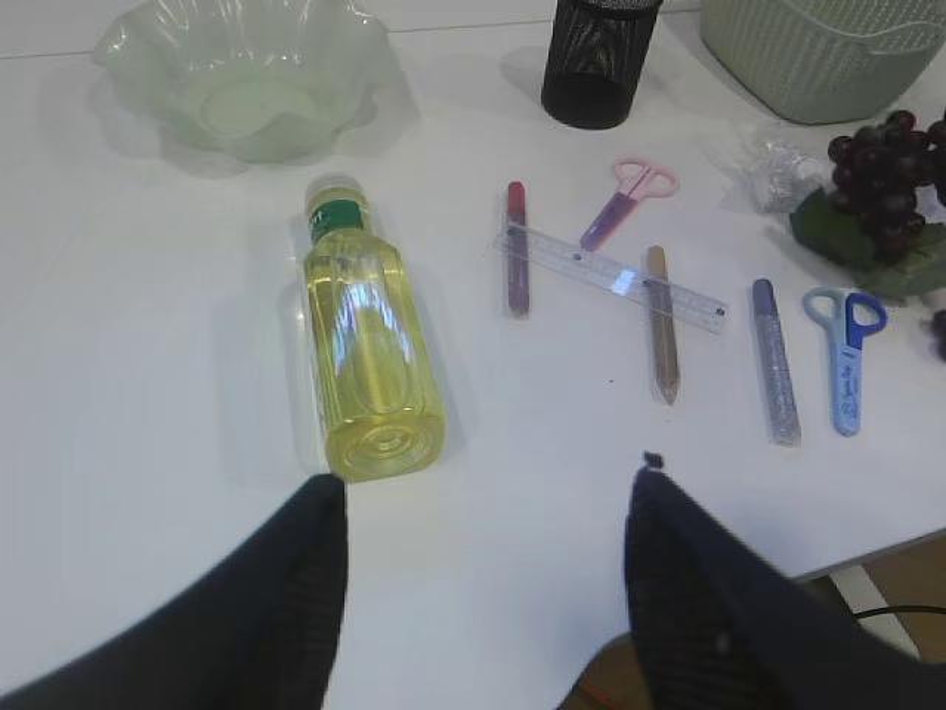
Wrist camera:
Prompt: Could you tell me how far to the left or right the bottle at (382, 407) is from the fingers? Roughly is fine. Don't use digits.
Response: five centimetres left

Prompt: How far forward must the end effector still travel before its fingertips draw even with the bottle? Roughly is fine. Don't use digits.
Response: twenty-two centimetres

